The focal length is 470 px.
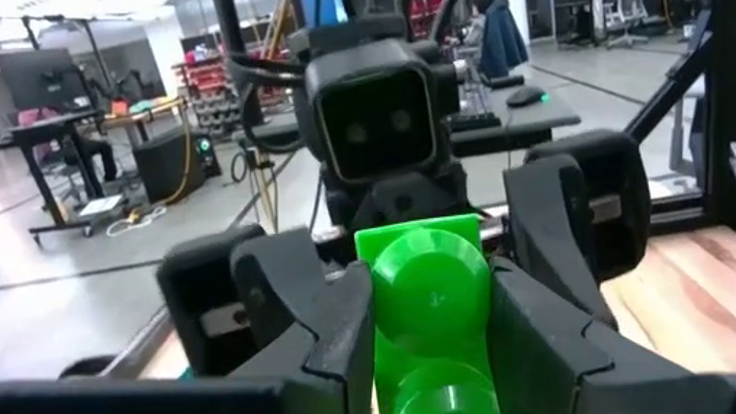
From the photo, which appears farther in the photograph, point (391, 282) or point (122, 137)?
point (122, 137)

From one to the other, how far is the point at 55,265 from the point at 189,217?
968 mm

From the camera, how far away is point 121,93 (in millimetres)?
4742

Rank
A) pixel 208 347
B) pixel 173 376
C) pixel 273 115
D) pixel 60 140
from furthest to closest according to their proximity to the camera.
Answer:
pixel 60 140 > pixel 273 115 > pixel 173 376 > pixel 208 347

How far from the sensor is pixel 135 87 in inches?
190.69

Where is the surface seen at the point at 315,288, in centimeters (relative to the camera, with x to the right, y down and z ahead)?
(-1.6, 2.5, 14.8)

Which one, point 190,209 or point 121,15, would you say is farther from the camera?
point 121,15

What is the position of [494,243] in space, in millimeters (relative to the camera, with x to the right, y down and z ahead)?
(48, 14, 177)

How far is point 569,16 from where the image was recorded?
4900 mm

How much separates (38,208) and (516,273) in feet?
19.82

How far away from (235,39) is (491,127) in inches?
24.06

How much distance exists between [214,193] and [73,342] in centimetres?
211.2

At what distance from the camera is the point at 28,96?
139.45 inches

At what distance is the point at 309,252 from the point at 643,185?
128 mm

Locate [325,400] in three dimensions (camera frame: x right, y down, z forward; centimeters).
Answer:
(-0.5, 2.1, 5.2)

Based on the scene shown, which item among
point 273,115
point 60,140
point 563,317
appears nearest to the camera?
point 563,317

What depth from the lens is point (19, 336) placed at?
8.546 ft

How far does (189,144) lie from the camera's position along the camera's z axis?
14.545 ft

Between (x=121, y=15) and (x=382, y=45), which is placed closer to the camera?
(x=382, y=45)

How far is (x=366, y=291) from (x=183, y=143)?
4.64 m

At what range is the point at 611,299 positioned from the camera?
0.49m

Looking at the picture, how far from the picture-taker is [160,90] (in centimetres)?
501.9

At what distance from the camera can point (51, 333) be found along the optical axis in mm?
2566
